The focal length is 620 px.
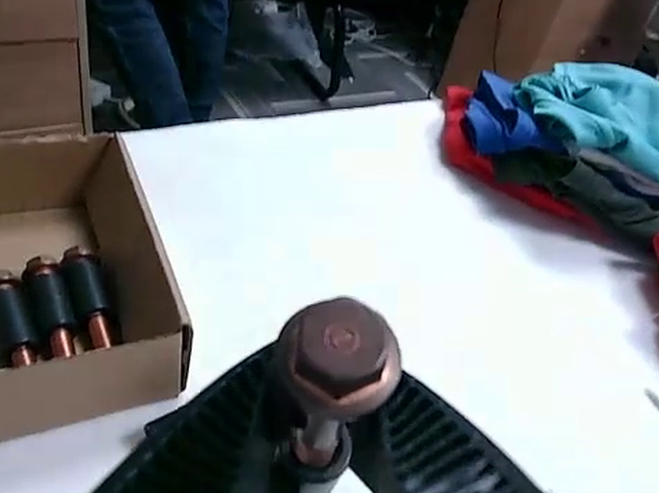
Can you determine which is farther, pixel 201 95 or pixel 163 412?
pixel 201 95

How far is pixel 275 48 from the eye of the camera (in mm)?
2177

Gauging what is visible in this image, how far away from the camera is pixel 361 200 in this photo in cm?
44.8

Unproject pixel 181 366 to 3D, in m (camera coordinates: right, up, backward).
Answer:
(-0.070, -0.057, -0.296)

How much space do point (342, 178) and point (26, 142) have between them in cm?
20.8

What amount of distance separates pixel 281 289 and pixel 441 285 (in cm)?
10.3

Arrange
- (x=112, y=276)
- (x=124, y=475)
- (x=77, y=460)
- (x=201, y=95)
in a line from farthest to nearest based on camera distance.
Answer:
1. (x=201, y=95)
2. (x=112, y=276)
3. (x=77, y=460)
4. (x=124, y=475)

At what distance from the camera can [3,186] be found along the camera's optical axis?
37.4 centimetres

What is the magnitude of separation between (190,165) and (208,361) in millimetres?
174

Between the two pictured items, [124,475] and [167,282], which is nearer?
[124,475]

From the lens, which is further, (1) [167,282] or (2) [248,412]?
(1) [167,282]

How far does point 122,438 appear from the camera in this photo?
0.936 ft

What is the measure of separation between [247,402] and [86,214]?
325mm

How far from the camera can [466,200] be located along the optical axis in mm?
467

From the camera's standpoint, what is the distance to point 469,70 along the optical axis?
6.747ft

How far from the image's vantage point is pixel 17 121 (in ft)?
4.24

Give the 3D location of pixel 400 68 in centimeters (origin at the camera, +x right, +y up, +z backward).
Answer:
(25.9, 64.9, -227.3)

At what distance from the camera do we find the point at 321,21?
2.16 m

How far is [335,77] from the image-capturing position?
1951 mm

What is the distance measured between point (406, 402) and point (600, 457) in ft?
0.85

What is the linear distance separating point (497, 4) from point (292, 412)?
6.587ft

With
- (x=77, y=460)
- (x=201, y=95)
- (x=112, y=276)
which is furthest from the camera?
(x=201, y=95)

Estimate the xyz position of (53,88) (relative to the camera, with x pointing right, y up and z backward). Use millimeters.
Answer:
(-552, 315, -1281)
